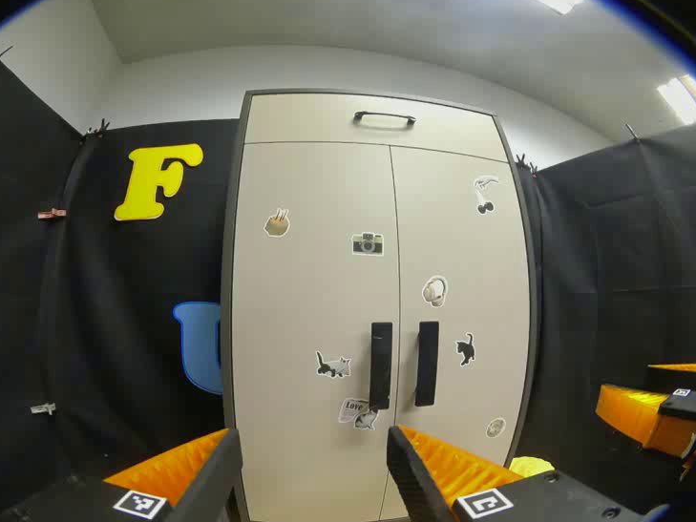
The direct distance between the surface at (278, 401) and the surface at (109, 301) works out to 27.1 inches.
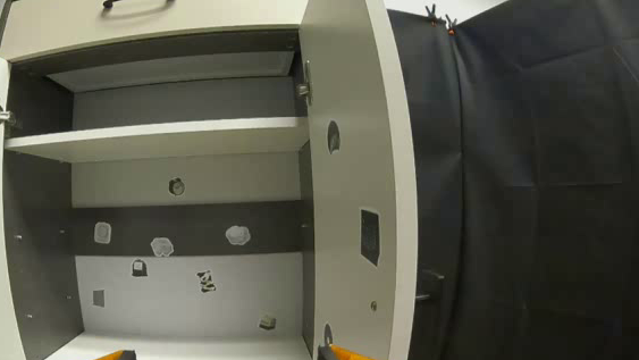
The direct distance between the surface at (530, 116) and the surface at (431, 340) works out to 30.3 inches.
